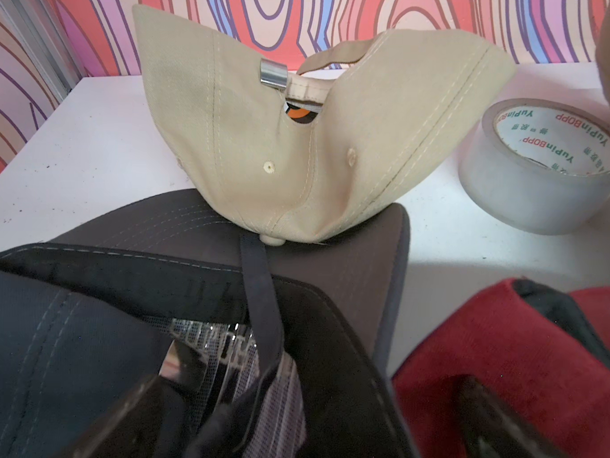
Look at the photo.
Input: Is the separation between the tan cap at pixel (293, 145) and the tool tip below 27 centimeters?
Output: yes
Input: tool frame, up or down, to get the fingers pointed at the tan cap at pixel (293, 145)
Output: It's up.
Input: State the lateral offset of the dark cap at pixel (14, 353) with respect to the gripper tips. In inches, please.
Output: From here, 4.0 inches left.
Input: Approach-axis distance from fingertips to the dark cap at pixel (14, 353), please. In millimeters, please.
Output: It's 12 millimeters.
